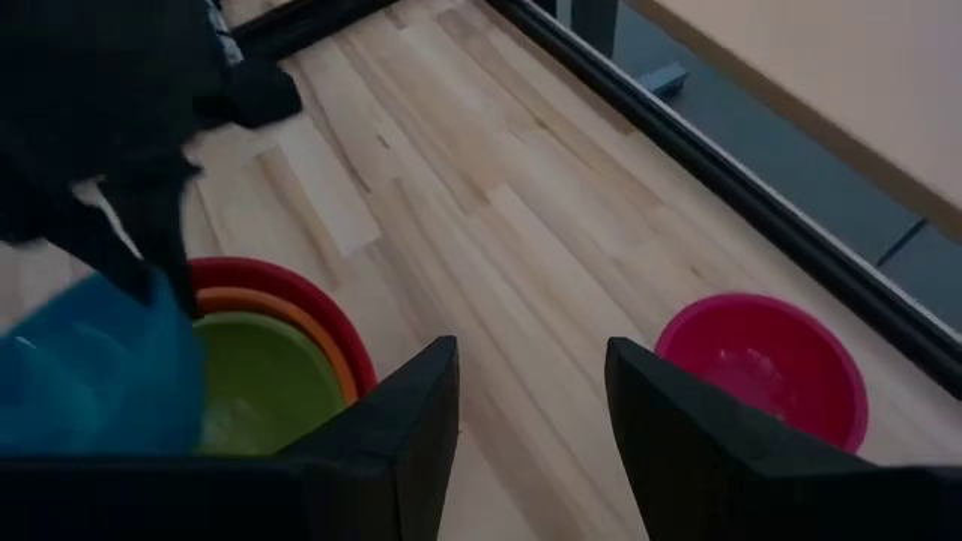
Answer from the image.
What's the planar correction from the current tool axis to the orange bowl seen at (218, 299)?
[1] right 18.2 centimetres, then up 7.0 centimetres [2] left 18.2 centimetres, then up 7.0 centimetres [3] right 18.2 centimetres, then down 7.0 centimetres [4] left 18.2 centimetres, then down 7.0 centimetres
4

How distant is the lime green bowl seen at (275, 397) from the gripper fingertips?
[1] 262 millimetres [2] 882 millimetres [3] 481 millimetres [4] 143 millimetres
1

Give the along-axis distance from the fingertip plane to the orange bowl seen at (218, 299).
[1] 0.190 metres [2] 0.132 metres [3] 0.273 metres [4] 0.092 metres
1

